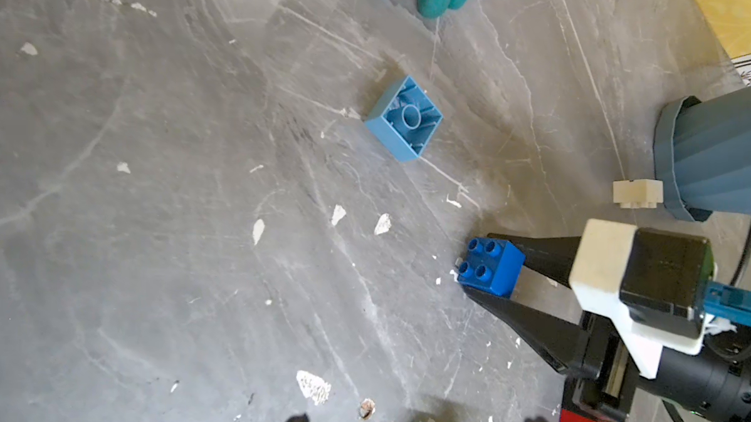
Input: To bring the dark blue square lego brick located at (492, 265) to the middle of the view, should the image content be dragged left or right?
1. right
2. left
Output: 2.
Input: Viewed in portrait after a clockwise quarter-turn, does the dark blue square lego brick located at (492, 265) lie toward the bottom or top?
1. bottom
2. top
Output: 1.
